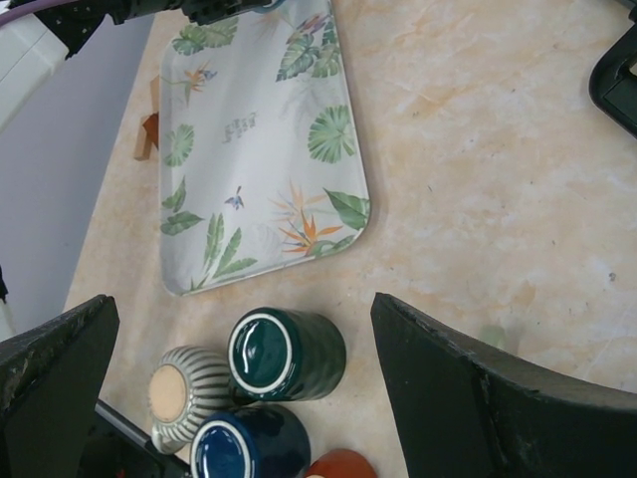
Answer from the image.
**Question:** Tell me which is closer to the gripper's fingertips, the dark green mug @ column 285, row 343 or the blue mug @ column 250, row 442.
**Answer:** The dark green mug.

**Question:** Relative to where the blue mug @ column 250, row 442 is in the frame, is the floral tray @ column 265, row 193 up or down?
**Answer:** Up.

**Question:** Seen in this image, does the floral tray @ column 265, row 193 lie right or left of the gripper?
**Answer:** Right.

